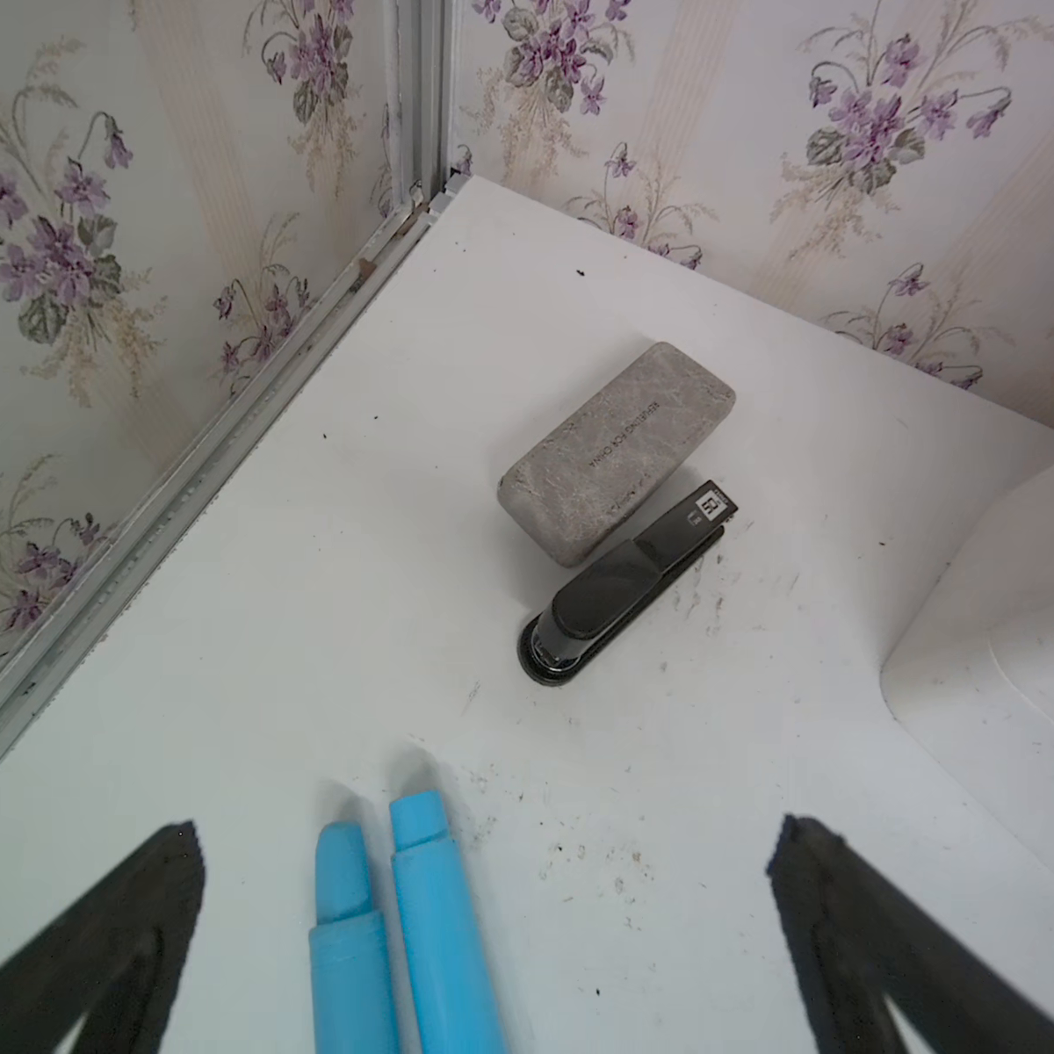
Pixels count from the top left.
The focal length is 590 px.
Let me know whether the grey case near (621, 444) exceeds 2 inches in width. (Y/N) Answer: Y.
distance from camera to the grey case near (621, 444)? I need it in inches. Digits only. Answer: 14
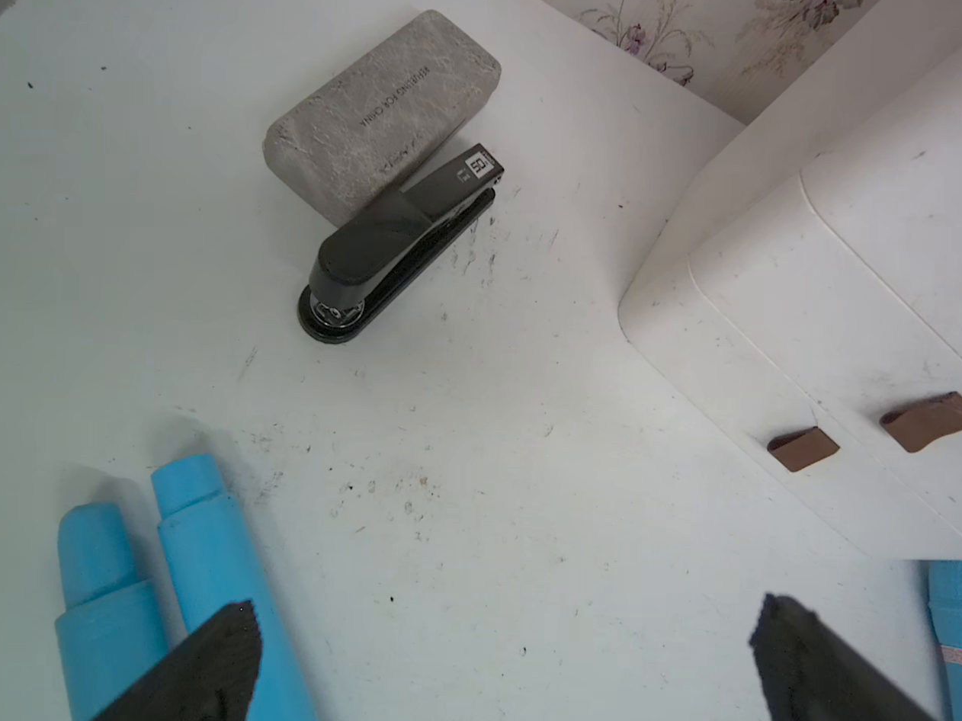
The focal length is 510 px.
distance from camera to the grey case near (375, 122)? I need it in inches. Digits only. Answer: 12
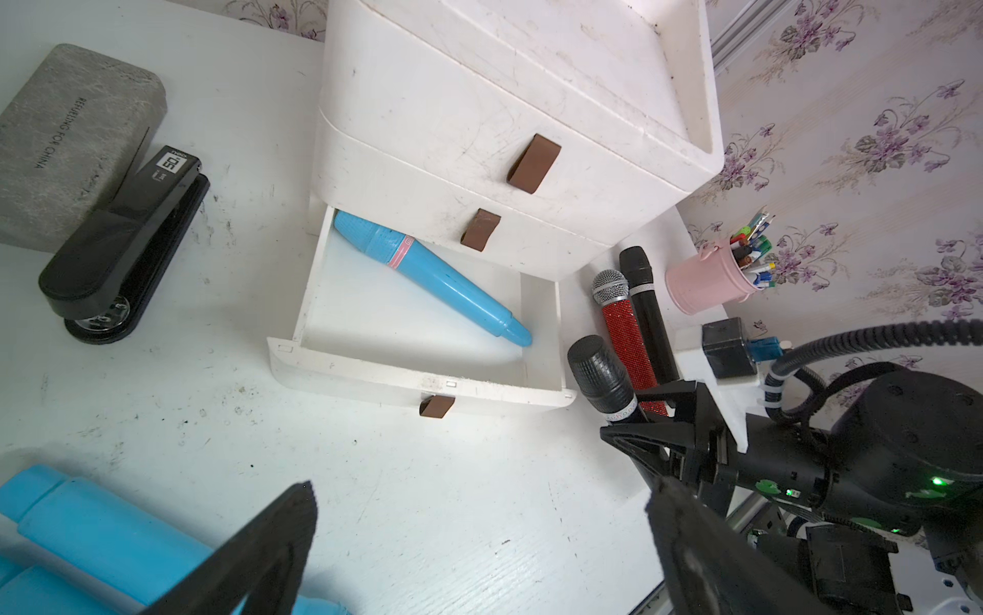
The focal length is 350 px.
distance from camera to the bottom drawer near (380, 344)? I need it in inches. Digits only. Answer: 13
